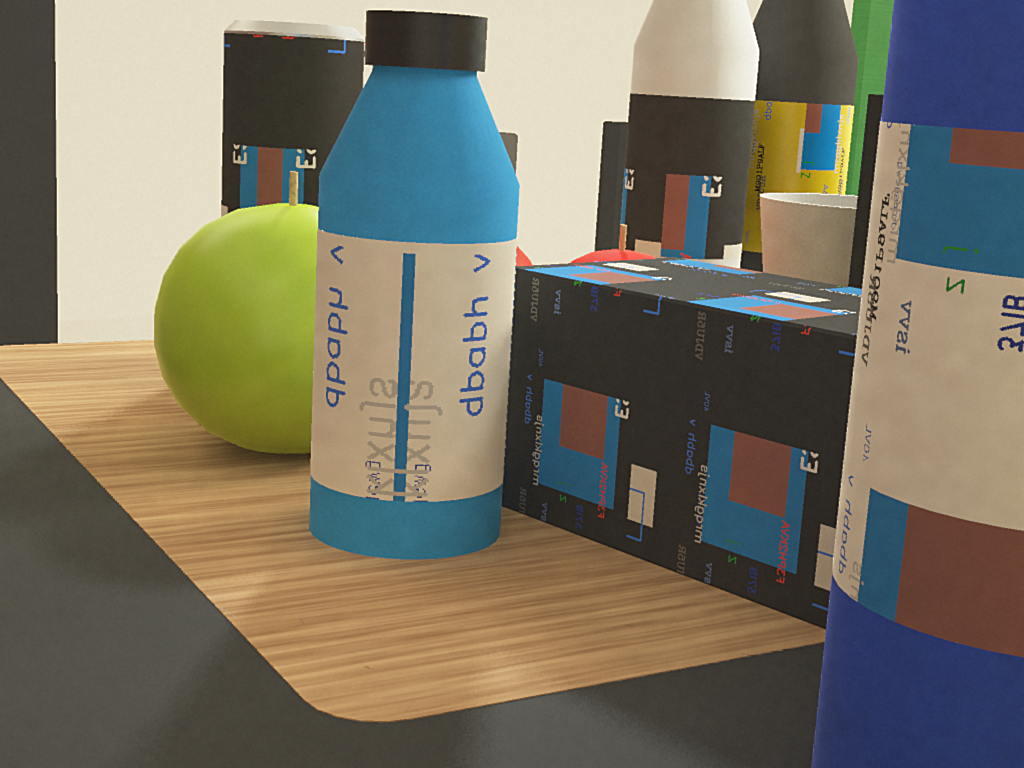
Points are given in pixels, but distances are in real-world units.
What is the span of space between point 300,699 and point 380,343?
10.1cm

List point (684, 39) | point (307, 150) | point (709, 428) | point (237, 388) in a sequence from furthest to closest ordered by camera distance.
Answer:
point (684, 39) > point (307, 150) > point (237, 388) > point (709, 428)

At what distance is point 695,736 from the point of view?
0.269 metres

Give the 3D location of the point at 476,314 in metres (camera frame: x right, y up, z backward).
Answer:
(-0.009, 0.017, -0.351)

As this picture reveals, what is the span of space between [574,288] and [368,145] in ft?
0.222

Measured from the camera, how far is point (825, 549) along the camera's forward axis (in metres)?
0.324

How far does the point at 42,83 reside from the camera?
214.4 centimetres

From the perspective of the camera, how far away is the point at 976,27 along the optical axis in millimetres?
202

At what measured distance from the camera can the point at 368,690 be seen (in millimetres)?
281

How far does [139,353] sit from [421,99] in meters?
0.284

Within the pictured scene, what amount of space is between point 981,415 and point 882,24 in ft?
12.184

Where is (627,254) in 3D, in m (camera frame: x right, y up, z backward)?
(0.045, 0.050, -0.557)

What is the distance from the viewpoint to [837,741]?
0.236 metres

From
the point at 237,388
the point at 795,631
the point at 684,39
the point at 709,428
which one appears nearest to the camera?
the point at 795,631

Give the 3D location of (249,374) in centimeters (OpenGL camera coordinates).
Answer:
(-7.5, 0.3, -41.1)

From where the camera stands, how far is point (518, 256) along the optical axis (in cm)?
52.5

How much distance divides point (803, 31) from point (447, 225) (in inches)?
16.45

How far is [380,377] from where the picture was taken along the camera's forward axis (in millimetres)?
349

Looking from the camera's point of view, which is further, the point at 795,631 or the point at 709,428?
the point at 709,428

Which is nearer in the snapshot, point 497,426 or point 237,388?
point 497,426

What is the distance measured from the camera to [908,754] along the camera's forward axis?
22.2cm

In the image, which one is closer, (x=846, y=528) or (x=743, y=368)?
(x=846, y=528)

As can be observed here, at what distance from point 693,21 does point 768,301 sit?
1.118ft
